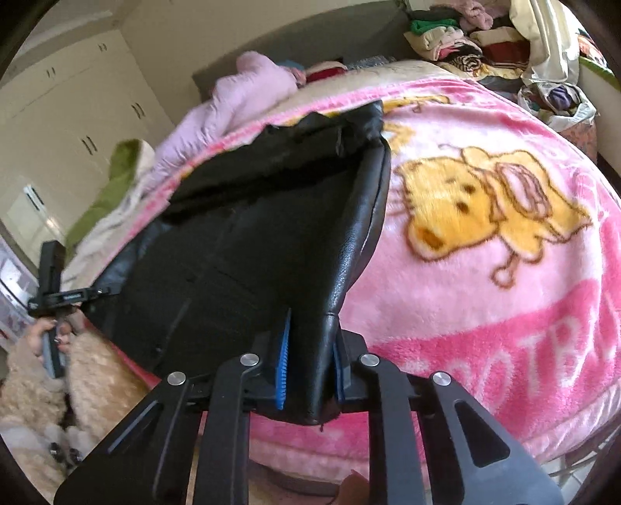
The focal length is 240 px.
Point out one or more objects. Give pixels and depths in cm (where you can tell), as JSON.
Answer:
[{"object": "green cloth", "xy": [120, 171], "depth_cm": 81.8}, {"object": "fluffy beige sleeve", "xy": [96, 368]}, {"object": "blanket", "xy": [504, 272], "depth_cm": 13.1}, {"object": "full bag", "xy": [555, 101]}, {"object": "lilac padded coat", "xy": [241, 96], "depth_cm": 91.1}]

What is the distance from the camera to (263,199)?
0.31 m

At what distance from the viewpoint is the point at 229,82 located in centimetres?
91.9

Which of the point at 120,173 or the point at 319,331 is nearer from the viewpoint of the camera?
the point at 319,331

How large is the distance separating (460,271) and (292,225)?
6.36 inches

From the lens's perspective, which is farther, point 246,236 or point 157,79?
point 157,79

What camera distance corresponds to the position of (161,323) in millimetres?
213

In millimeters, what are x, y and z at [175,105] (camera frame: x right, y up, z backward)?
(-1629, 1818, -2157)

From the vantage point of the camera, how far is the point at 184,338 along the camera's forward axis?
19.1cm

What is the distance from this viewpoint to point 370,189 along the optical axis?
17.7 cm

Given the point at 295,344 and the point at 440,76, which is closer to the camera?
the point at 295,344

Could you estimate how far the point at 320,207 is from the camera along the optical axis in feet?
0.81

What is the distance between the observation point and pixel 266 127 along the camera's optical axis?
521 mm

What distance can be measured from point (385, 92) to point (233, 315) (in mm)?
711

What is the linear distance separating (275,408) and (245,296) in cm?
14.2

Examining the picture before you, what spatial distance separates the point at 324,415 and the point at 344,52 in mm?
2168

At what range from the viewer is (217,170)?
0.41 meters

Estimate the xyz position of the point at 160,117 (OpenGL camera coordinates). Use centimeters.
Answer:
(-184.8, 171.6, -218.4)
